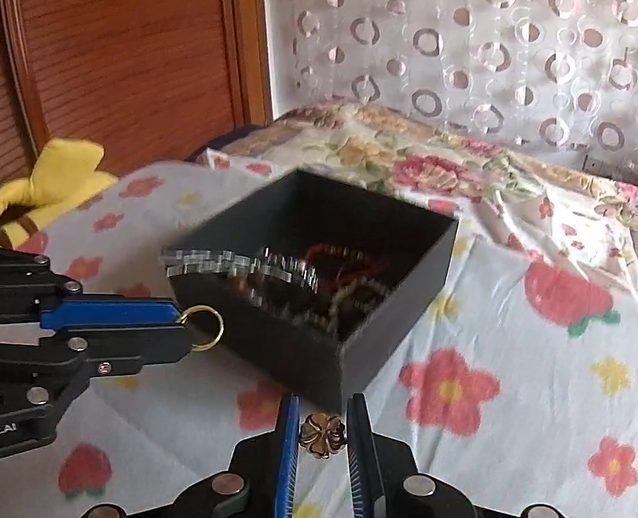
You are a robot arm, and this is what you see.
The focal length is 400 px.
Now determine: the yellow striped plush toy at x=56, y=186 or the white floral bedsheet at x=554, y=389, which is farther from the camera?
The yellow striped plush toy

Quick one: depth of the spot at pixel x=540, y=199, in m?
0.842 meters

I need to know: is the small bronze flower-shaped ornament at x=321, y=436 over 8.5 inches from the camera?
No

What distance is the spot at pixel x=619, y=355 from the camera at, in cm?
21.1 centimeters

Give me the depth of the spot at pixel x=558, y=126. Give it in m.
1.619 meters

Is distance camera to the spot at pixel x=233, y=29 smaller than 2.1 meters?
Yes

